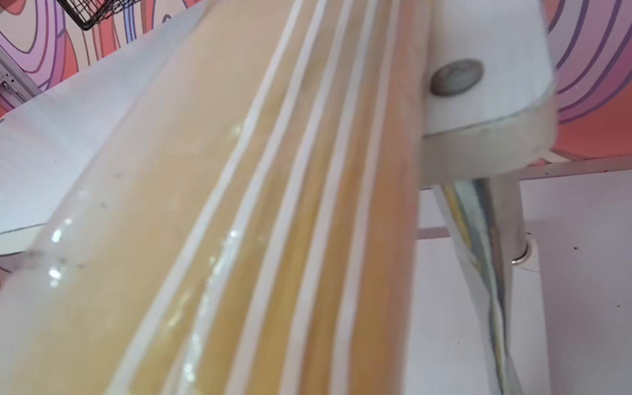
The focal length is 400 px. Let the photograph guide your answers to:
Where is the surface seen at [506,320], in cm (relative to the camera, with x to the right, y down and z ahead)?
(6.8, 4.3, 15.9)

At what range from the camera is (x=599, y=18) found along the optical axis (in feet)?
1.45

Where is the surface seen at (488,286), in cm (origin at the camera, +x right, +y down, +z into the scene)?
(5.7, 2.9, 14.9)

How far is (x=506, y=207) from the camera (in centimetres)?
13.1

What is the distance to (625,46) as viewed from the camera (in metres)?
0.45

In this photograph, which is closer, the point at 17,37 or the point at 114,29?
the point at 114,29

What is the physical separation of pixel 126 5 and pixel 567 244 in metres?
0.59

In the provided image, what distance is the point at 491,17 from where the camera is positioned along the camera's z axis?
12.5cm

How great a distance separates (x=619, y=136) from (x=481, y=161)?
493 mm

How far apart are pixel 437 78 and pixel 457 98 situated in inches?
0.43

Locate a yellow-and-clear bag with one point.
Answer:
(215,258)

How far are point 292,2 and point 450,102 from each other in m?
0.04

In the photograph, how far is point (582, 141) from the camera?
52.6 centimetres

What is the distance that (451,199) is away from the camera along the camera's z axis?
5.05 inches

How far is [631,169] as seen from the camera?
501 millimetres

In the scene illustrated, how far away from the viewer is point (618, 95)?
19.06 inches

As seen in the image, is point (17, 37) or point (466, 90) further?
point (17, 37)

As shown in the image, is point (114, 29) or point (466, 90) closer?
point (466, 90)
